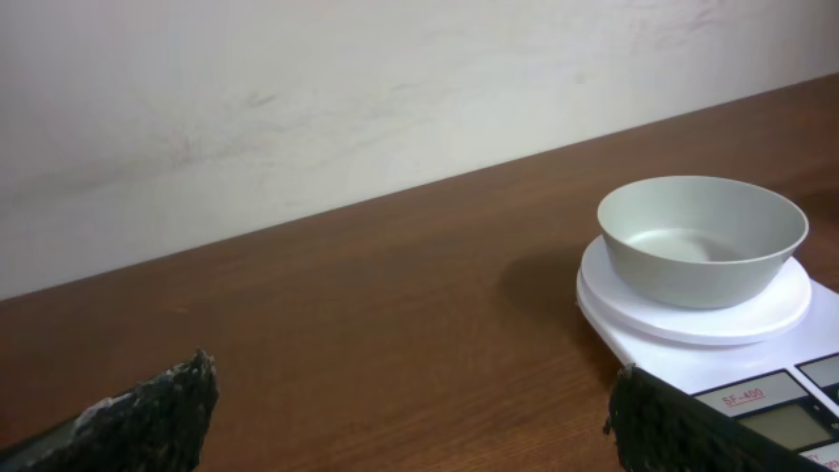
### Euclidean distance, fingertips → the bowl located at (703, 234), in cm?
32.4 cm.

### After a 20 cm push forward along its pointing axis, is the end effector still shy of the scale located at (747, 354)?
No.

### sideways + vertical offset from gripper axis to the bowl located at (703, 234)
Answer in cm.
22.1 cm to the right, 7.1 cm down.

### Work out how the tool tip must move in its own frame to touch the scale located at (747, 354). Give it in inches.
7.9 in to the right, 4.1 in down, 5.1 in forward.

